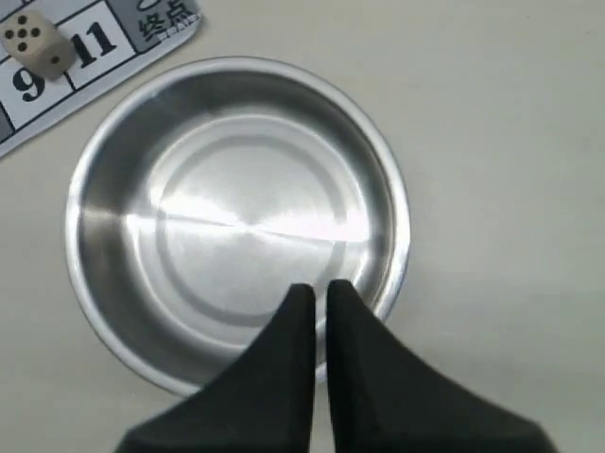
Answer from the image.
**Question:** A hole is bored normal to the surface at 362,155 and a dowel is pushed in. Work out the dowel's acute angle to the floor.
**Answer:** Approx. 15°

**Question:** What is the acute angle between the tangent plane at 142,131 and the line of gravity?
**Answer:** Approx. 14°

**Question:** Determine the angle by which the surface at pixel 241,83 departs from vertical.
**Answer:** Approx. 14°

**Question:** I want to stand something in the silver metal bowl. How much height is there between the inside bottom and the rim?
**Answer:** Approx. 4.4 cm

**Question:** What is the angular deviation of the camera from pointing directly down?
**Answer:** Approx. 5°

